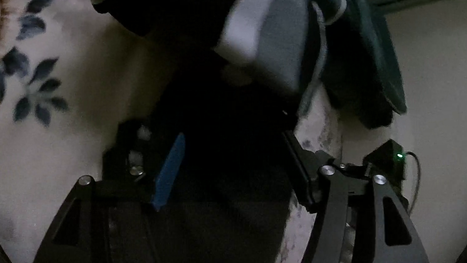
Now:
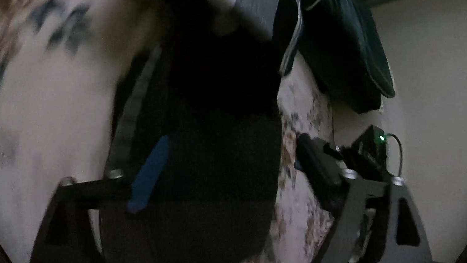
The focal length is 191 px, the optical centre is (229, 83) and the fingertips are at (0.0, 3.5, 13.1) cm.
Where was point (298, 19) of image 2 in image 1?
[322, 51]
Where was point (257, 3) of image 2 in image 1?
[281, 44]
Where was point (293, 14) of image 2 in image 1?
[315, 41]
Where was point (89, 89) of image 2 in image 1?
[71, 170]
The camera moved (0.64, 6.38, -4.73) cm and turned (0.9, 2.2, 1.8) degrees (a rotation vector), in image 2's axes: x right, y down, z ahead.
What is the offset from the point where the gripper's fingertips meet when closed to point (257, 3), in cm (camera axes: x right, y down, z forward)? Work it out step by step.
Same point in image 1: (281, 44)
Lens distortion: too large to triangulate
Depth by eye ≈ 20.5 cm
Right of the camera ≈ 3.2 cm
Down from the camera ≈ -9.3 cm
Offset = (right, down, depth) - fingertips = (3.2, -9.3, 20.5) - (0.0, 3.5, 13.1) = (3.2, -12.8, 7.4) cm
Between the fingers? no
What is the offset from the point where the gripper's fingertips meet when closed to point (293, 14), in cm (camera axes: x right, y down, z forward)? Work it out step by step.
Same point in image 1: (315, 41)
Lens distortion: too large to triangulate
Depth by eye ≈ 28.6 cm
Right of the camera ≈ 10.4 cm
Down from the camera ≈ -11.4 cm
Offset = (right, down, depth) - fingertips = (10.4, -11.4, 28.6) - (0.0, 3.5, 13.1) = (10.4, -14.9, 15.5) cm
Between the fingers? no
